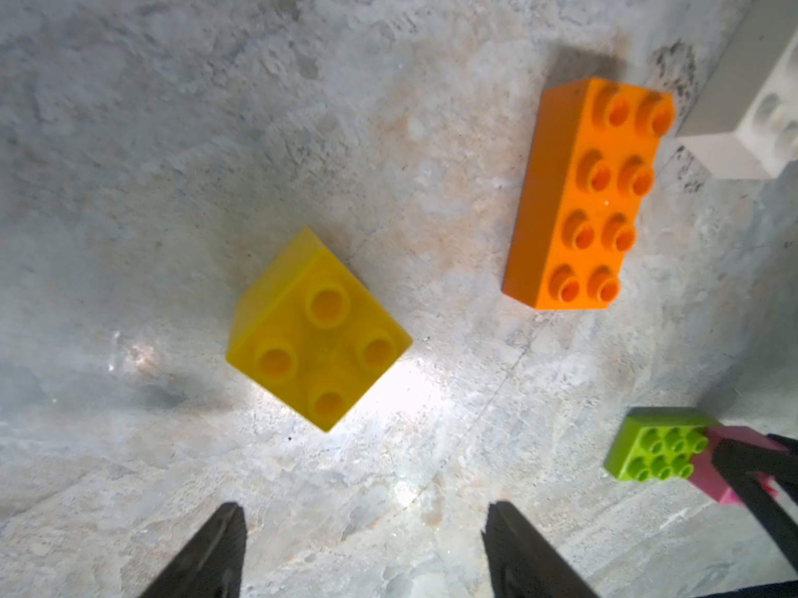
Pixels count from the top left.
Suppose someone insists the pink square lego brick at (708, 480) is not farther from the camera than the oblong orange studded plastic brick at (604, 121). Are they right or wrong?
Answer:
Wrong.
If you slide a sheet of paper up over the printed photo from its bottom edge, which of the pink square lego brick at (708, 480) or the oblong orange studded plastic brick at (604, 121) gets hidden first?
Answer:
The pink square lego brick.
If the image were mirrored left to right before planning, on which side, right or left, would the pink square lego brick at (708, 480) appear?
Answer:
Left.
